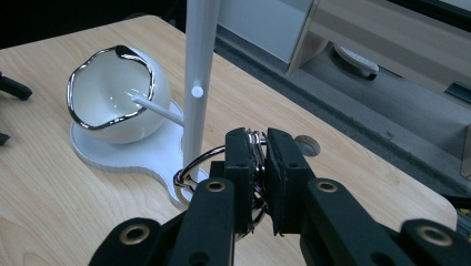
To pick up the bowl, how wide is it across?
(a) 12.6 cm
(b) 25.6 cm
Answer:
a
I want to know how far the bowl is from the camera.
(a) 36.1 cm
(b) 9.9 cm
(c) 15.2 cm
(d) 23.4 cm
Answer:
a
